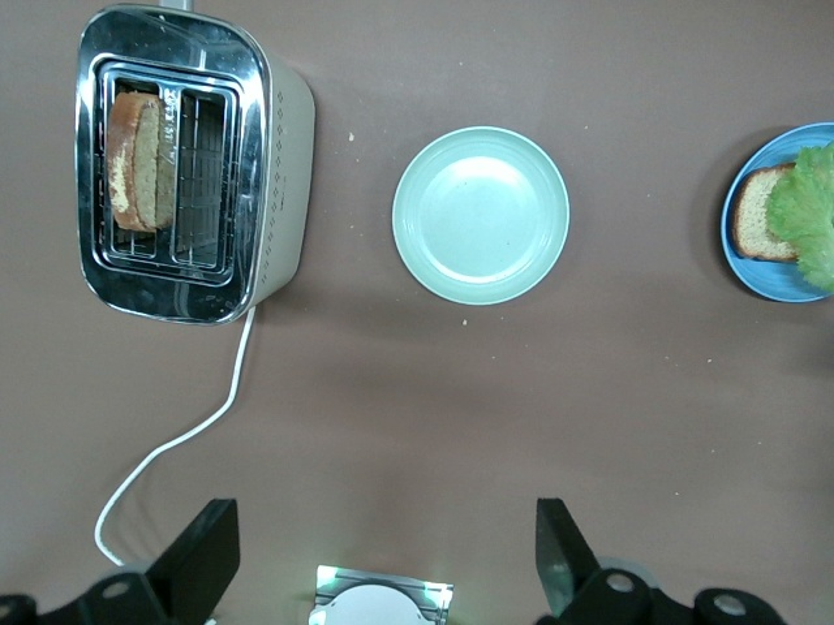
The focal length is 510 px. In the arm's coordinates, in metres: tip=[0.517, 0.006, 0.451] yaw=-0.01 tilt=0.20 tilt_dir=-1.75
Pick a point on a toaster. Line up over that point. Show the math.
Toaster: pixel (239, 110)
Spot straight below the gripper: (424, 264)
Error right in the picture ≈ -0.140 m
Error up in the picture ≈ 0.156 m
Picture right, in the arm's axes = (cos(yaw), sin(yaw)) = (cos(-0.01), sin(-0.01)) = (1.000, -0.010)
Picture up, in the arm's axes = (-sin(yaw), cos(yaw)) = (0.010, 1.000)
Move = error right * picture right + error up * picture up = -0.140 * (1.000, -0.010) + 0.156 * (0.010, 1.000) = (-0.138, 0.157) m
New position = tip + move = (0.517, 0.006) + (-0.138, 0.157) = (0.379, 0.163) m
Distance to move = sqrt((-0.138)^2 + 0.157^2) = 0.209 m
Lined up to begin with (within 0.02 m)? 0.209 >= 0.02, so no
